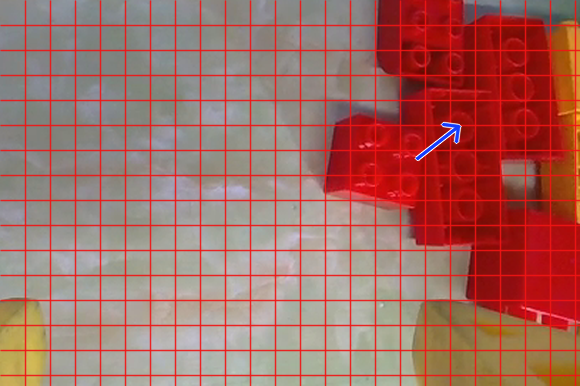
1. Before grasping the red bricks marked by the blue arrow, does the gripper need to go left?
no
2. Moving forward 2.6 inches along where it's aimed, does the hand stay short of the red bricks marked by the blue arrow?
yes
